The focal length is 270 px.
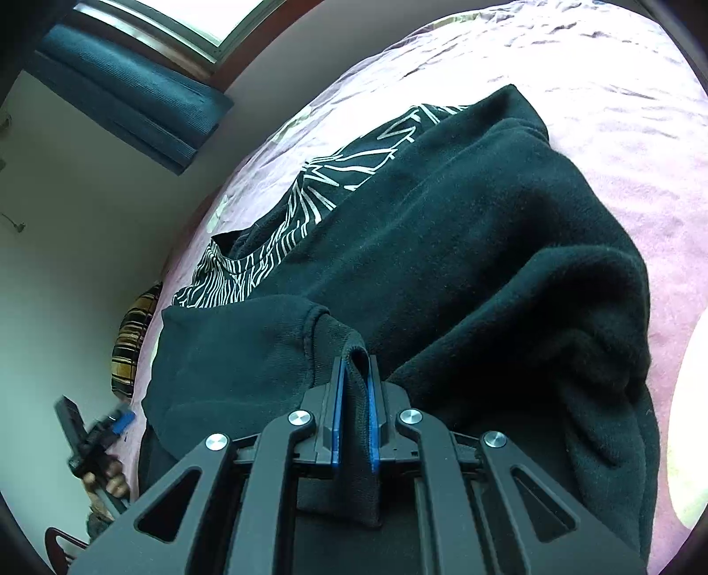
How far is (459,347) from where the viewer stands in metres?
0.088

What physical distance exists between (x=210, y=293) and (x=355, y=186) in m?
0.237

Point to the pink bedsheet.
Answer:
(619, 133)

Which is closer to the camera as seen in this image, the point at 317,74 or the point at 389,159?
the point at 389,159

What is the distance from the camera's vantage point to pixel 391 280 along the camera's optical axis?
12.3 cm

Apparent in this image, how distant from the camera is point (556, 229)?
0.067m

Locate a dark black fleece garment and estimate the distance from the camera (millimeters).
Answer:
[464, 248], 93 millimeters

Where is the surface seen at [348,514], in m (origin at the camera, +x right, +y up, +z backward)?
(-0.003, -0.091, -0.086)

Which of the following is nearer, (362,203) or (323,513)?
(323,513)

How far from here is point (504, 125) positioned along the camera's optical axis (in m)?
0.102

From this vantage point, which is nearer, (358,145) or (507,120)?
(507,120)

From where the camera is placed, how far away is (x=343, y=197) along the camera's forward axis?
0.191 metres

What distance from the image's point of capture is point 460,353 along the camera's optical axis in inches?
3.44

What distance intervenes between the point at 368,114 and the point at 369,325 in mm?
275

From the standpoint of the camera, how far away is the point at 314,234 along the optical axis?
0.613ft

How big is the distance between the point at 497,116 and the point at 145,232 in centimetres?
143.3

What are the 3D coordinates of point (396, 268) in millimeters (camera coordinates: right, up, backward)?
(18, 12, -123)

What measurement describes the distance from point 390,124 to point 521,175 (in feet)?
0.488

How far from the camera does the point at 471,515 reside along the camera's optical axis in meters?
0.037
